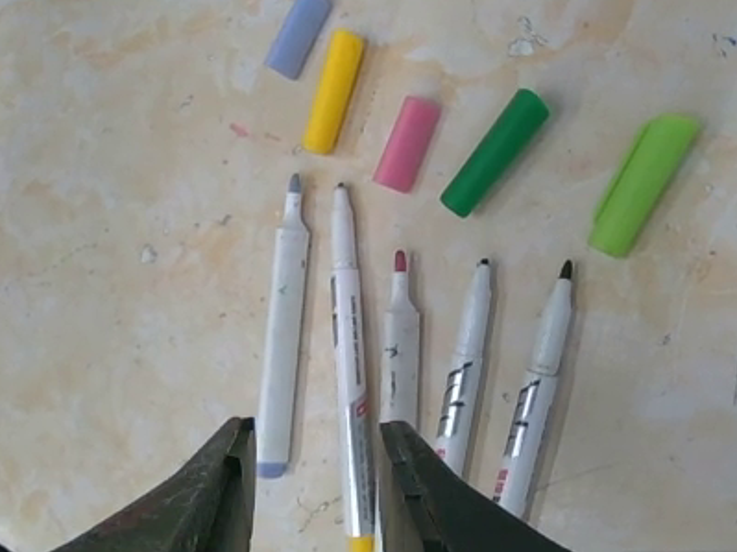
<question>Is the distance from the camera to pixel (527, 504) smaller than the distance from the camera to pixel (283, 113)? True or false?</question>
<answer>True.</answer>
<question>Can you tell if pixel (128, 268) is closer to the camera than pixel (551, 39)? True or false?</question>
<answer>False.</answer>
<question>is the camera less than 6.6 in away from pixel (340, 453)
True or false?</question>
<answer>False.</answer>
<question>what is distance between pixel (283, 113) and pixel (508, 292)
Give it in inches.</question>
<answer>4.4</answer>
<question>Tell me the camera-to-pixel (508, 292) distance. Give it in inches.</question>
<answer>9.2</answer>
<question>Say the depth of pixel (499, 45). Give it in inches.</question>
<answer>9.4</answer>
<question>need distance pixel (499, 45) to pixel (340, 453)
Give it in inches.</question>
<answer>5.7</answer>
